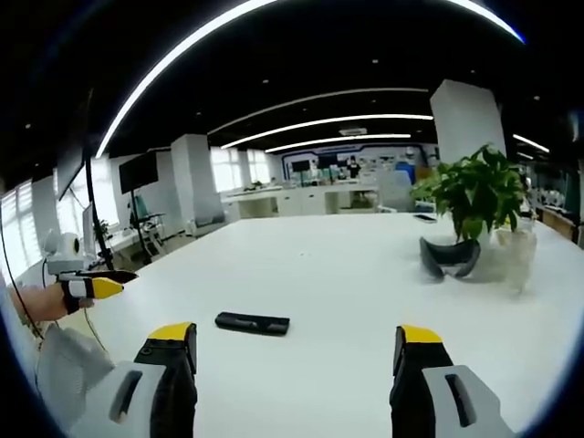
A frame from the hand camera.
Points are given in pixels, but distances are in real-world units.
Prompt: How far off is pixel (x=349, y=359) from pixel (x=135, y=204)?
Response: 190.9 centimeters.

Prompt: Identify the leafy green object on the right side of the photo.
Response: It is a leafy green potted plant.

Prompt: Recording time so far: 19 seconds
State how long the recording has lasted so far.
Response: The recording has lasted 19 seconds so far.

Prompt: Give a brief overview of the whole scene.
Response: A wide-angle camera looks across a bright white tabletop, with two yellow-tipped gripper fingers at the bottom of the view. A slim black object lies on the table, and a plant stands beside a dark curved object on the right. Behind it are screens, windows, pillars and more work surfaces.

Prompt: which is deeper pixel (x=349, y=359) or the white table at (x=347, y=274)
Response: The white table at (x=347, y=274).

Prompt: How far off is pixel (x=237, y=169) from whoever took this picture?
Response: 445.1 centimeters.

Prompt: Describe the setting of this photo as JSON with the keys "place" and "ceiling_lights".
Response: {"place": "large open indoor office or lab", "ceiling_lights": "long white strips on a dark ceiling"}

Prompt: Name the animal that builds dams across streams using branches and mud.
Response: The beaver builds dams across streams using branches and mud.

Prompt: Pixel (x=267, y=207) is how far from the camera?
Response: 343.5 centimeters.

